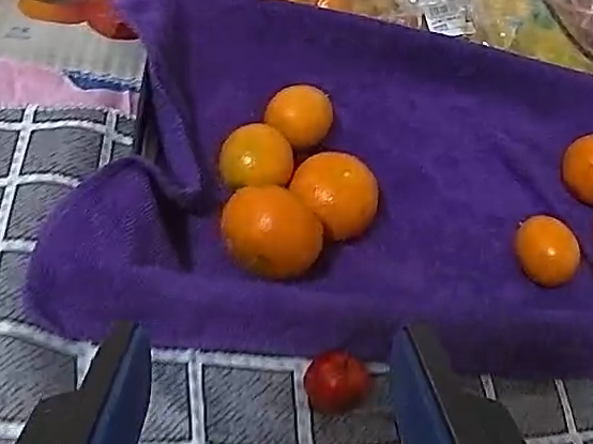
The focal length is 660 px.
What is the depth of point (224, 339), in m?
0.243
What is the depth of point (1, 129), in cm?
30.2
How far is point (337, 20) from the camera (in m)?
0.383
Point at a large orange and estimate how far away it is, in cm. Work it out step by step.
Pixel: (255, 156)
Edge pixels: (219, 156), (293, 156)
Span in the image = 293 - 219 = 74 px
True span ≈ 3.3 cm
Depth = focal length × true span / span in the image = 660 × 3.3 / 74 = 29.4 cm
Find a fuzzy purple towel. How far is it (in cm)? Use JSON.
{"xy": [462, 132], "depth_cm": 38.4}
